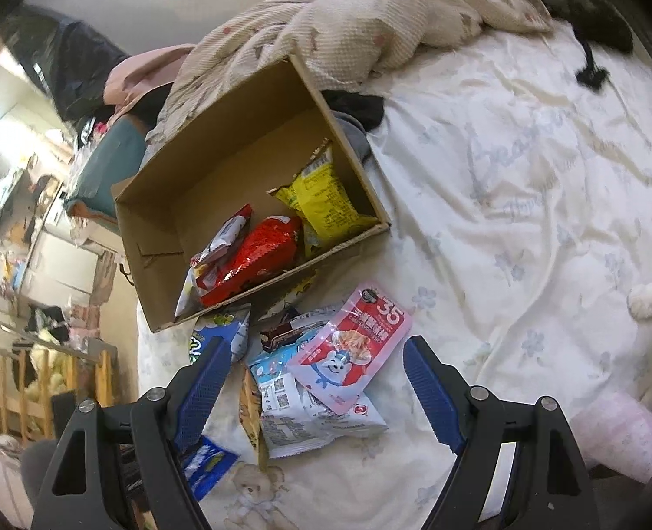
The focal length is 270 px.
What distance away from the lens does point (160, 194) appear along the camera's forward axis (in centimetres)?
31.1

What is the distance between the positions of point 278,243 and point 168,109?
2.314 feet

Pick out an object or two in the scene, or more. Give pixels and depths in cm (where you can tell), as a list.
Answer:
- white flowered bed sheet (521,176): 20.1 cm
- box (162,223): 33.3 cm
- red packet (262,253): 21.6 cm
- bunched blanket (370,24)
- pink-red pouch (352,350): 21.0 cm
- light blue packet (283,397): 18.9 cm

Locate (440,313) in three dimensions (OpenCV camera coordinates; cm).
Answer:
(9.9, 4.2, 21.4)

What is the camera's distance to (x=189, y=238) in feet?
1.148

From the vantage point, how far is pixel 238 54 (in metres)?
0.420

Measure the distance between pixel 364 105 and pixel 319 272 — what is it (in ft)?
0.787

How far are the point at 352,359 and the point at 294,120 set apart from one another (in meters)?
0.273

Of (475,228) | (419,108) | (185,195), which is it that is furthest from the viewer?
(185,195)

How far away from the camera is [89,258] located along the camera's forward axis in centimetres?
194.1

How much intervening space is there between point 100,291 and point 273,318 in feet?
8.413

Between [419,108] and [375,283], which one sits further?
[419,108]

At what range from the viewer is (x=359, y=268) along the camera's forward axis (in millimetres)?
266

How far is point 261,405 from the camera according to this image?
198 mm

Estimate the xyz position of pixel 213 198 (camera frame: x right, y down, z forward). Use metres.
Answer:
(-0.151, -0.090, 0.332)

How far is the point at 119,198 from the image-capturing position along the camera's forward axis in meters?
0.258

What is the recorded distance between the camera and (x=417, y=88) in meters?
0.310
